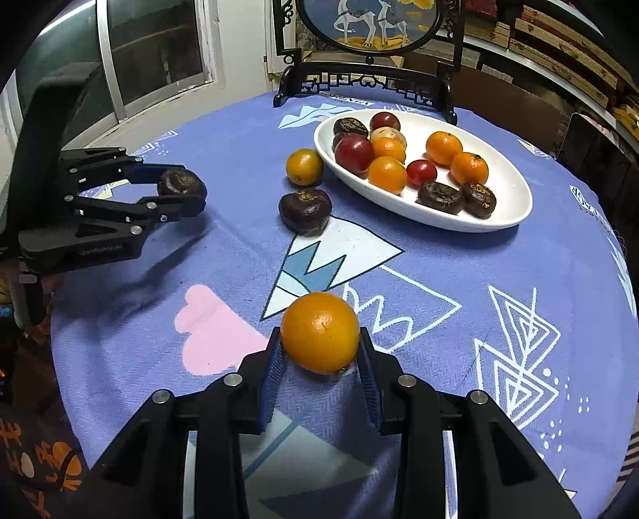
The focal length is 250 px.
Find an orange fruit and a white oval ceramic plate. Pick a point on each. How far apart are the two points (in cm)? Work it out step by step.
Orange fruit: pixel (320, 327), depth ≈ 10.1 cm
White oval ceramic plate: pixel (507, 183), depth ≈ 22.2 cm
Difference across the image ≈ 26.2 cm
Depth difference = 22.2 - 10.1 = 12.1 cm
Total distance = sqrt(difference across the image^2 + depth difference^2) = sqrt(26.2^2 + 12.1^2) = 28.9 cm
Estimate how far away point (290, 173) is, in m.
0.22
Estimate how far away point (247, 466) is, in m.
0.09
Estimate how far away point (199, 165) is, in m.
0.27
